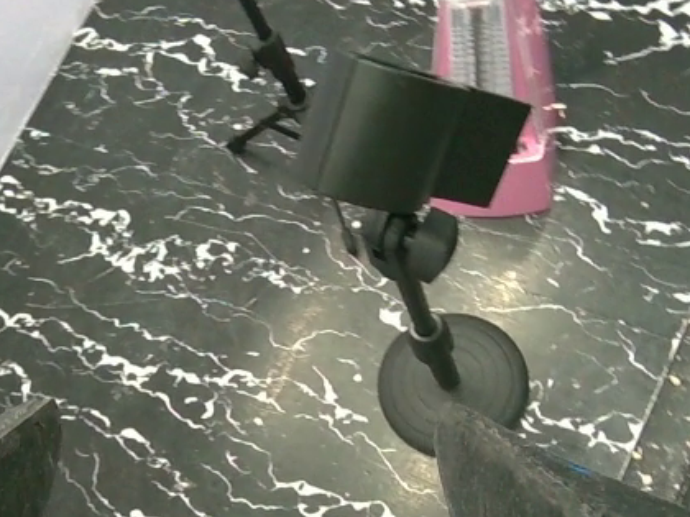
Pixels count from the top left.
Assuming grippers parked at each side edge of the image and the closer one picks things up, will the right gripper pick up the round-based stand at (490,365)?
yes
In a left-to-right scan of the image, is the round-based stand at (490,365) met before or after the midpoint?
after
